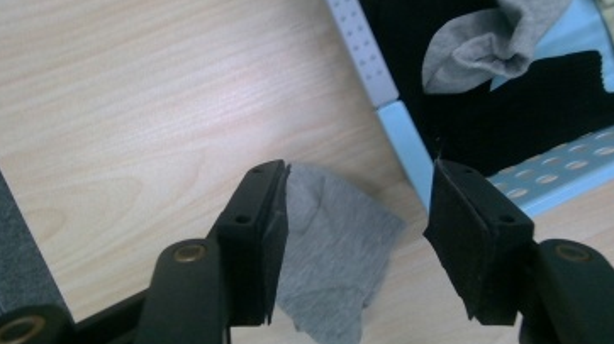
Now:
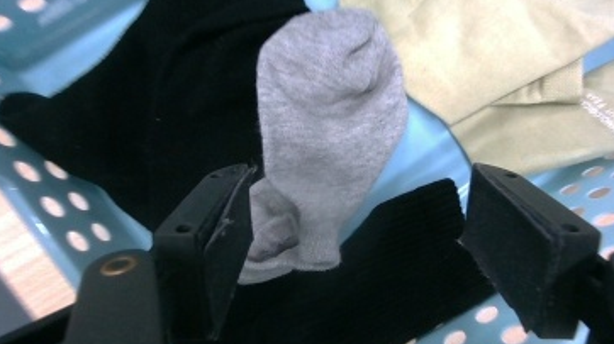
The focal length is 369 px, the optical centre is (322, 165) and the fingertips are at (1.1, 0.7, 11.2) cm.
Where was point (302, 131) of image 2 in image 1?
out of view
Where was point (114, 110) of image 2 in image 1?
out of view
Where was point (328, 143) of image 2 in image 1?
out of view
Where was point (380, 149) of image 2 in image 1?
[558, 5]
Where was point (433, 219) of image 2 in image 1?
[578, 77]
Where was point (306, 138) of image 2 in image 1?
out of view
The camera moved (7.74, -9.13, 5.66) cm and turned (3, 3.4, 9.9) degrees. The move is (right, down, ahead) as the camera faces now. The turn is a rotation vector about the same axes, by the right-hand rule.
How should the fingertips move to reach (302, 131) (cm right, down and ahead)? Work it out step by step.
Match in image 1: out of view, so can't triangulate
Depth ~ 13.6 cm
Right of the camera = (x - centre x) * depth / focal length = (302 - 322) * 13.6 / 369 = -0.7 cm
Down from the camera = (y - centre y) * depth / focal length = (131 - 165) * 13.6 / 369 = -1.3 cm
Offset = (right, down, depth) - fingertips = (-0.7, -1.3, 13.6) - (1.1, 0.7, 11.2) = (-1.8, -2.0, 2.4) cm
Between the fingers? no
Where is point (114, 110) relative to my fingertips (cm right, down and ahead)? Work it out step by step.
Match in image 1: out of view, so can't triangulate
Depth ~ 14.1 cm
Right of the camera = (x - centre x) * depth / focal length = (114 - 322) * 14.1 / 369 = -7.9 cm
Down from the camera = (y - centre y) * depth / focal length = (110 - 165) * 14.1 / 369 = -2.1 cm
Offset = (right, down, depth) - fingertips = (-7.9, -2.1, 14.1) - (1.1, 0.7, 11.2) = (-9.0, -2.8, 2.9) cm
Between the fingers? no
